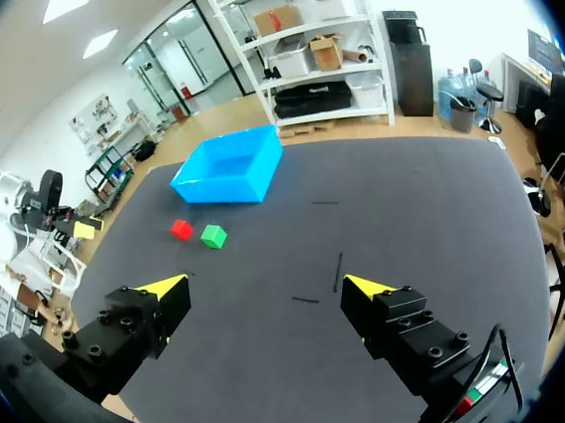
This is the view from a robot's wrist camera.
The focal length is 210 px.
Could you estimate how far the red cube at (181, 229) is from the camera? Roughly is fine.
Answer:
roughly 40cm
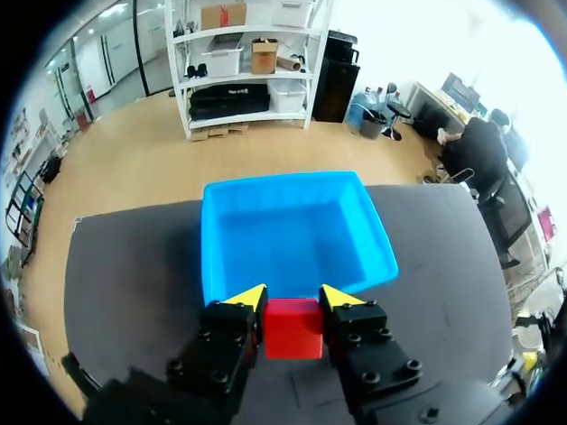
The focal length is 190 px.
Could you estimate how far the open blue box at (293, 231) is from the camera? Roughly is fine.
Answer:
roughly 29cm
